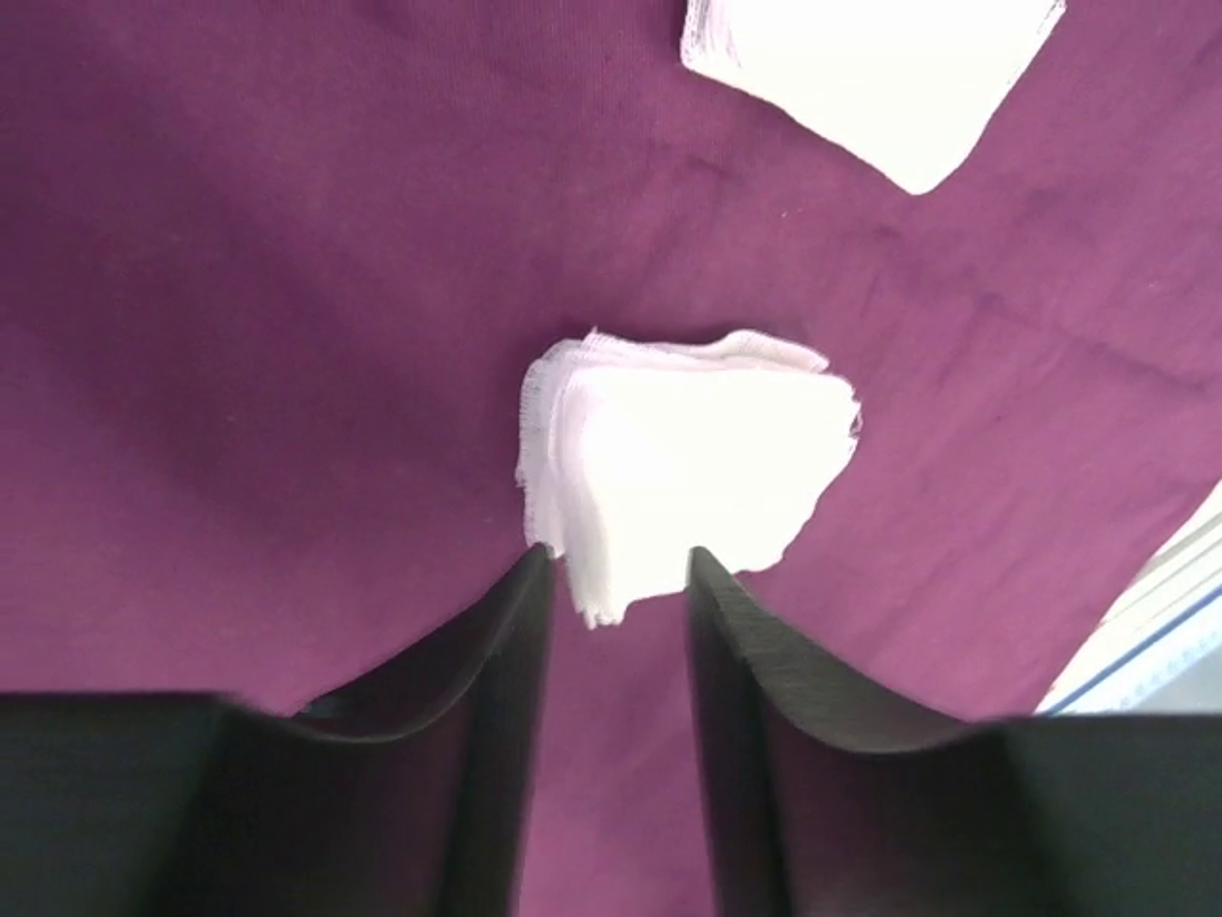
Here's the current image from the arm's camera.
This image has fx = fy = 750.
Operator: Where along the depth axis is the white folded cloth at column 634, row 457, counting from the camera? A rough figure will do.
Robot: Looks like 15 cm.
